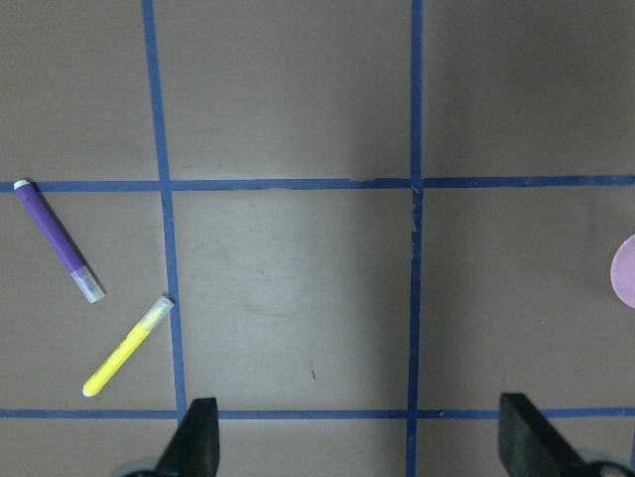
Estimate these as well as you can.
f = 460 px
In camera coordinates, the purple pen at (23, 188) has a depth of 42.8 cm.
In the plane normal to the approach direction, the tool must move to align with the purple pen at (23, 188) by 29.0 cm left and 7.7 cm up.
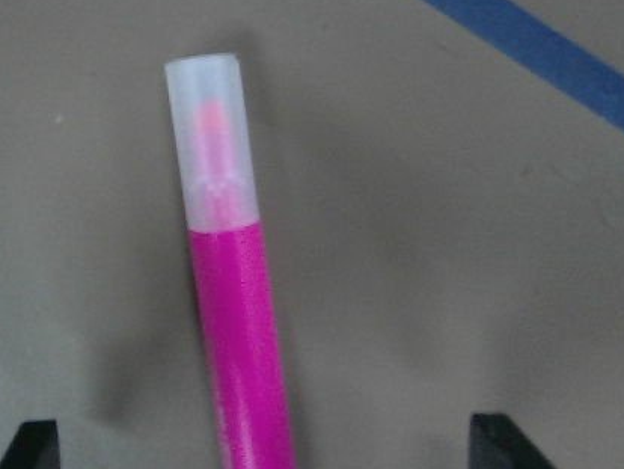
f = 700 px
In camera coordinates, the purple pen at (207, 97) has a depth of 14.4 cm.
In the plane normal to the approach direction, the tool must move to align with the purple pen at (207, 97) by 1.2 cm left and 7.8 cm up.
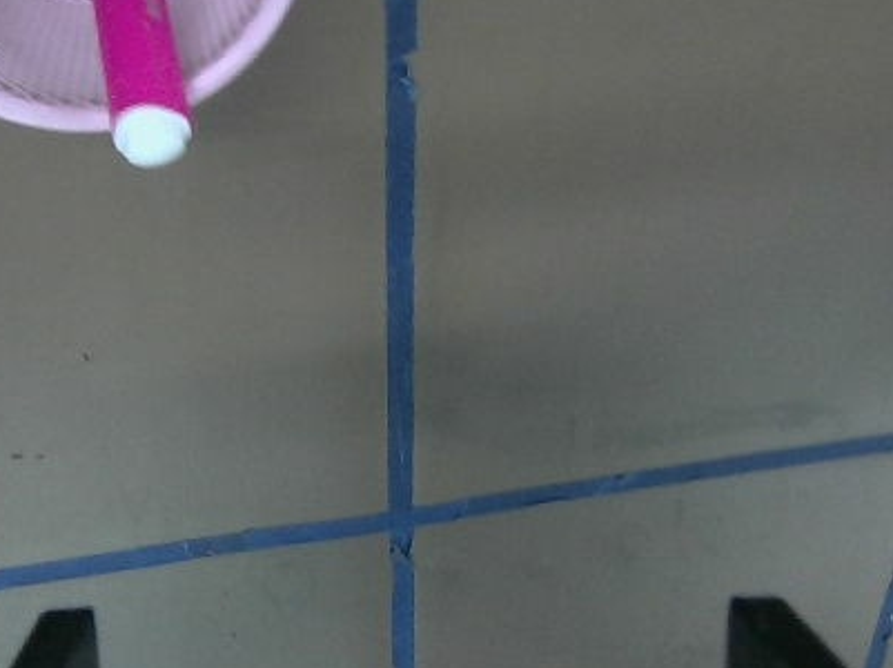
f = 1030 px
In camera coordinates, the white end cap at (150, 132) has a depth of 19.6 cm.
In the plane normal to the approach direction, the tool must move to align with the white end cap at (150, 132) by 4.6 cm left and 7.8 cm up.
